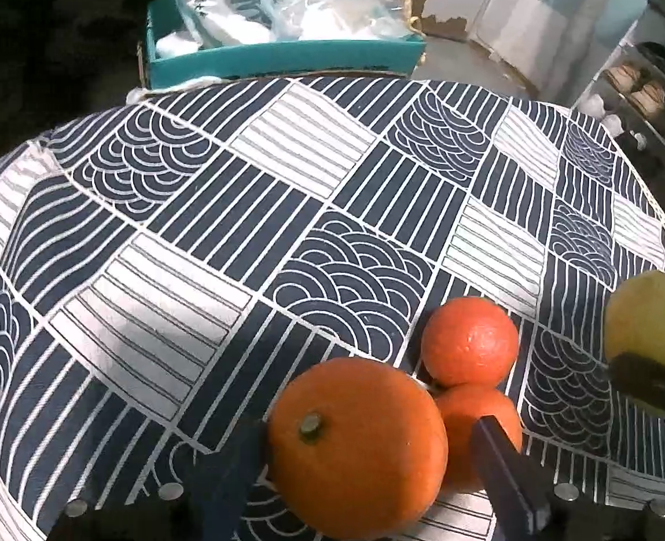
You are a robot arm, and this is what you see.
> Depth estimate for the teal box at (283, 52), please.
roughly 34.3cm
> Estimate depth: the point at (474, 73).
roughly 124.6cm
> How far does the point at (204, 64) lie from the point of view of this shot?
roughly 31.6cm
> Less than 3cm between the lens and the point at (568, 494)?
nope
